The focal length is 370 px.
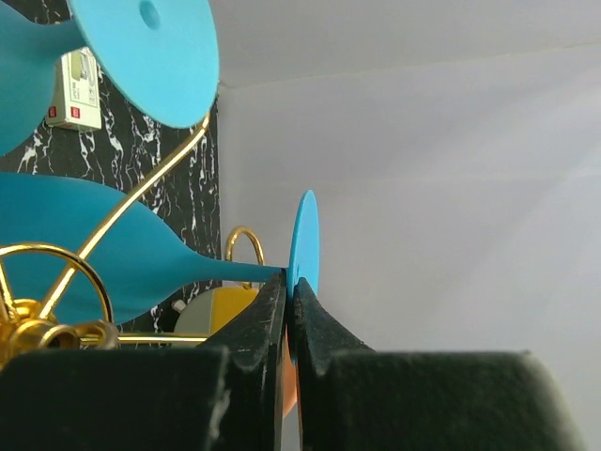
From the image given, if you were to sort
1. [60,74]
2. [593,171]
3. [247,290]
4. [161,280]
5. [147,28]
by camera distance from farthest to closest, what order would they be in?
[593,171] → [247,290] → [60,74] → [161,280] → [147,28]

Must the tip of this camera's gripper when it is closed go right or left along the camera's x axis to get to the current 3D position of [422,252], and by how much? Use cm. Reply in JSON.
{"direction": "right", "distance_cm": 26.7}

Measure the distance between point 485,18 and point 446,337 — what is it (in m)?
0.59

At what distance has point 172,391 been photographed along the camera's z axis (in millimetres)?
31

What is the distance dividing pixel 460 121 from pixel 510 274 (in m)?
0.32

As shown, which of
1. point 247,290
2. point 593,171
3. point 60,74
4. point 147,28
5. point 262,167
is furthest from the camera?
point 262,167

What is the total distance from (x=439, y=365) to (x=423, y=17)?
70.6 cm

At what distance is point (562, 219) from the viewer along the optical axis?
2.215 feet

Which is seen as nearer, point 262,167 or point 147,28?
point 147,28

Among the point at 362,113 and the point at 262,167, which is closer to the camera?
the point at 362,113

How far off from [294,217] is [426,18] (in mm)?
461

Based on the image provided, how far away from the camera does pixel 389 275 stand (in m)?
0.78

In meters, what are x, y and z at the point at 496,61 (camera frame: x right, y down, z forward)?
(0.400, -0.329, 0.718)

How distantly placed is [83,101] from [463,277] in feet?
2.33

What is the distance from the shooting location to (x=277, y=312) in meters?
0.10

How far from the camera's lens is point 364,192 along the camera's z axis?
0.80 m

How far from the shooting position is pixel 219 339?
0.08 metres

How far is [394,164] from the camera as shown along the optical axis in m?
0.78

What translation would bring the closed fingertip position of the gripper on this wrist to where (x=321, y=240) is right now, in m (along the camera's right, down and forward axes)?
(0.064, 0.008, 0.678)

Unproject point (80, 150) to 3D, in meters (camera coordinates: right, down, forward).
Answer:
(-0.285, -0.103, 0.487)

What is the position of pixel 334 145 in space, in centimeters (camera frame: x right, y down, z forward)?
(9.1, -18.4, 82.0)

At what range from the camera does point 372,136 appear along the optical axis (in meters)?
0.79

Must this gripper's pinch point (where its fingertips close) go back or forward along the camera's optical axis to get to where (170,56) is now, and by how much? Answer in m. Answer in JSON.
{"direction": "back", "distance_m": 0.029}

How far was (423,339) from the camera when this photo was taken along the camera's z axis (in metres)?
0.76

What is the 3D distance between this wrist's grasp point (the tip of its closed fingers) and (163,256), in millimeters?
55

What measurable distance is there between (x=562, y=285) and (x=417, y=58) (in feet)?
1.70
